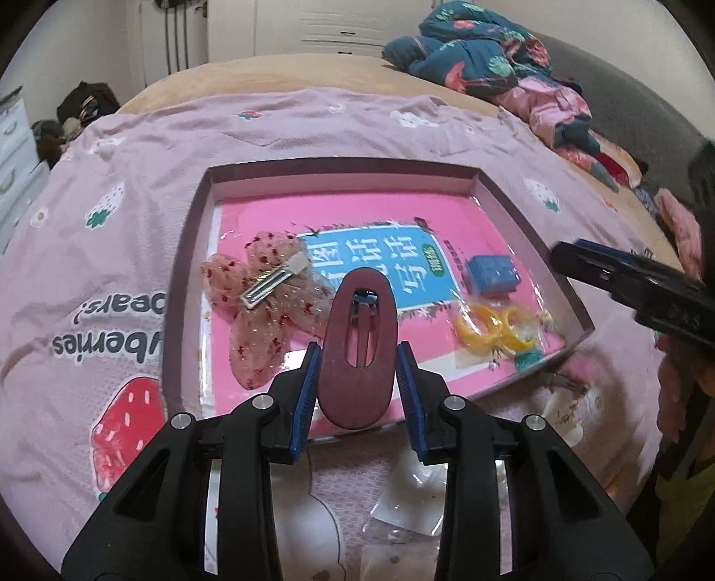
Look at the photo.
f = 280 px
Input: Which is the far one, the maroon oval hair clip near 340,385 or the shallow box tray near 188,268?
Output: The shallow box tray lies farther out.
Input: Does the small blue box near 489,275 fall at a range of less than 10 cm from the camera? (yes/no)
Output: No.
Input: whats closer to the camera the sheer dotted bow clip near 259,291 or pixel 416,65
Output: The sheer dotted bow clip near 259,291 sits closer.
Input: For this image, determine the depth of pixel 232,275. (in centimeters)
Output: 15.8 cm.
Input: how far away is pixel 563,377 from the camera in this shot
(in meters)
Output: About 0.157 m.
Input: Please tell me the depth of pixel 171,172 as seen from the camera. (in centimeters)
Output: Close to 24.4 cm.
